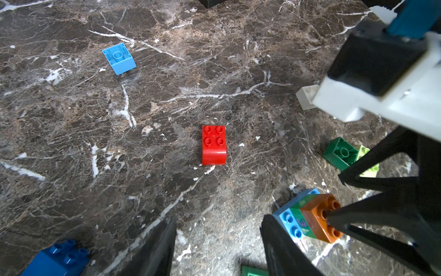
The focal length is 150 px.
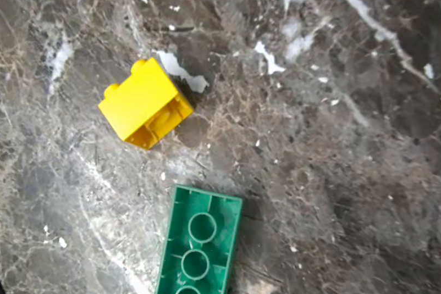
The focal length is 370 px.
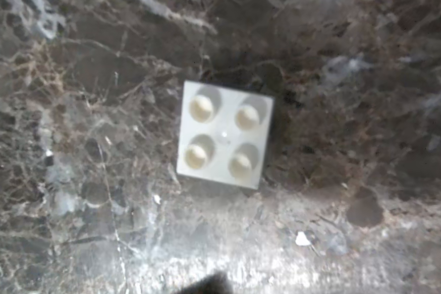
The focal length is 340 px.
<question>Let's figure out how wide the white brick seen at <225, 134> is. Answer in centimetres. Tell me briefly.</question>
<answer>roughly 3.2 centimeters</answer>
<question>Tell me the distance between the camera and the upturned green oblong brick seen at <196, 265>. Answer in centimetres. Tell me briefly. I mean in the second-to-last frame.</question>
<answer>17.2 centimeters or so.</answer>
